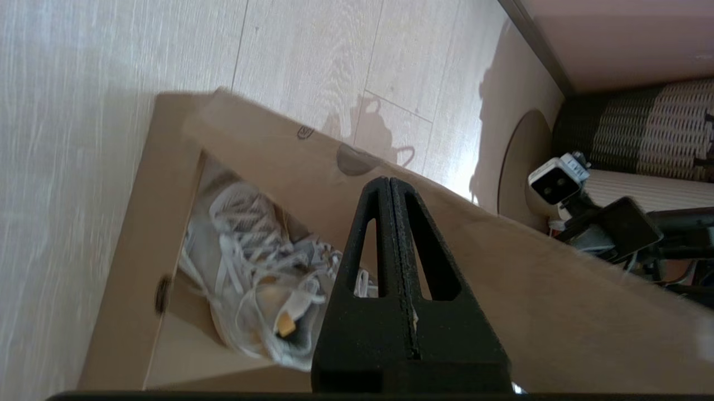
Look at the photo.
Query: How far away does the surface at (154, 67) sit from the point where this was shot in inches? A rough figure will do.
Result: 14 inches.
Query: Would you say the surface at (99, 23) sits under 5 inches away from the camera? Write 1 for yes and 0 for no.
Result: 0
Query: Determine whether the surface at (158, 78) is positioned at a distance of less than 7.1 inches from the camera. Write 1 for yes and 0 for no.
Result: 0
Query: What's the depth to the surface at (53, 108) in inches? A rough figure will do.
Result: 12 inches.
Query: Give the depth of the surface at (88, 111) relative to the camera. Use inches. A rough figure will do.
Result: 13 inches.
